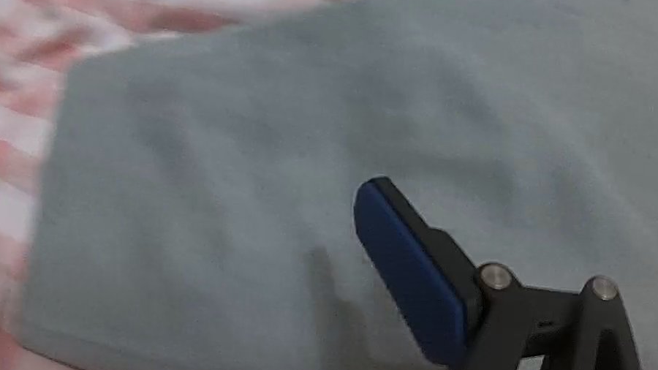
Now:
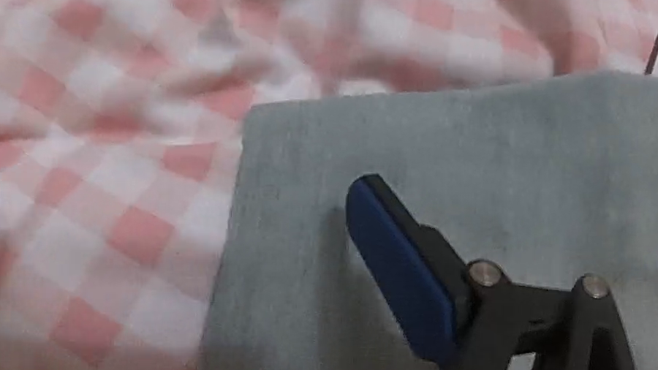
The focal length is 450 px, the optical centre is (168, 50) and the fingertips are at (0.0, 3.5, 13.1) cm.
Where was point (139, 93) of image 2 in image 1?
out of view
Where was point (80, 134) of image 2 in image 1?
out of view
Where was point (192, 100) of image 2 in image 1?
[31, 62]
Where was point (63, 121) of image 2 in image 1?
out of view
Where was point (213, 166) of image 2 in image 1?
[42, 104]
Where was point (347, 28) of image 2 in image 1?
out of view
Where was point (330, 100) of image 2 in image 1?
[127, 49]
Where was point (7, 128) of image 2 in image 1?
out of view
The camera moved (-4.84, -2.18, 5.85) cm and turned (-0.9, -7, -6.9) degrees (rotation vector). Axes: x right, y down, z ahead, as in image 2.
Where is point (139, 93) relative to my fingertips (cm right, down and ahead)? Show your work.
In image 1: out of view, so can't triangulate
Estimated depth ~ 16.4 cm
Right of the camera = (x - centre x) * depth / focal length = (139 - 168) * 16.4 / 450 = -1.1 cm
Down from the camera = (y - centre y) * depth / focal length = (93 - 50) * 16.4 / 450 = 1.6 cm
From the fingertips = (right, down, depth) - fingertips = (-1.1, 1.6, 16.4) - (0.0, 3.5, 13.1) = (-1.1, -1.9, 3.3) cm
Between the fingers? no
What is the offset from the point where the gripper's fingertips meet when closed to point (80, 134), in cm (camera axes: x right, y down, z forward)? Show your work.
In image 1: out of view, so can't triangulate
Estimated depth ~ 16.3 cm
Right of the camera = (x - centre x) * depth / focal length = (80 - 168) * 16.3 / 450 = -3.2 cm
Down from the camera = (y - centre y) * depth / focal length = (134 - 50) * 16.3 / 450 = 3.0 cm
From the fingertips = (right, down, depth) - fingertips = (-3.2, 3.0, 16.3) - (0.0, 3.5, 13.1) = (-3.2, -0.5, 3.2) cm
Between the fingers? no
